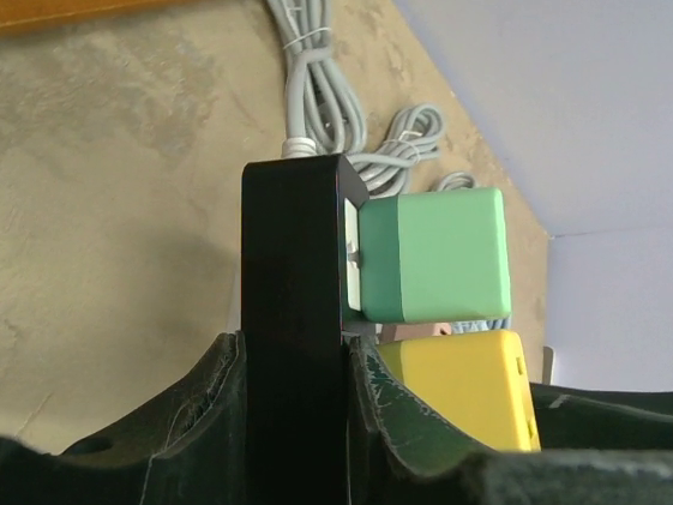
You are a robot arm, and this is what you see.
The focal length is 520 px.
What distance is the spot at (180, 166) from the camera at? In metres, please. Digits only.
0.30
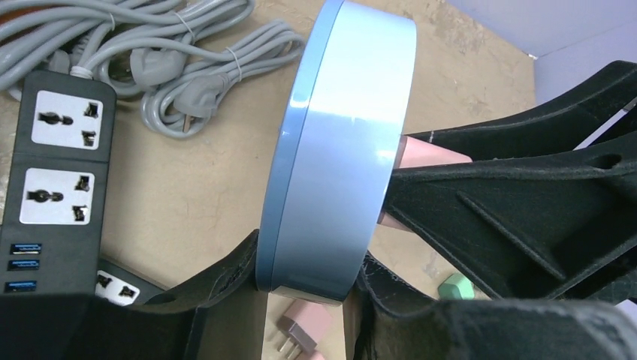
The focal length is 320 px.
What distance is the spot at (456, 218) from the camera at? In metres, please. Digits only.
0.13
